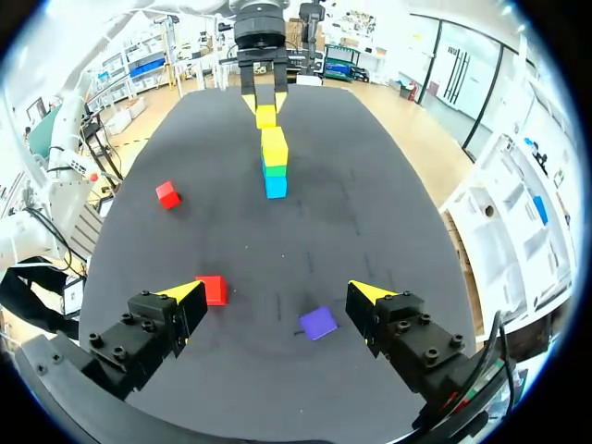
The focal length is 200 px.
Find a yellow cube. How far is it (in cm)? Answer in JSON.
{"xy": [274, 147], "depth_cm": 24.8}
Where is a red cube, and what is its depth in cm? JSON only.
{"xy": [169, 198], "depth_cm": 27.8}
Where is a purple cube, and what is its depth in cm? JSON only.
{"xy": [319, 323], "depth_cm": 18.0}
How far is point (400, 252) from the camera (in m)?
0.263
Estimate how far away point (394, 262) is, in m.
0.254
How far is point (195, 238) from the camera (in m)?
0.265
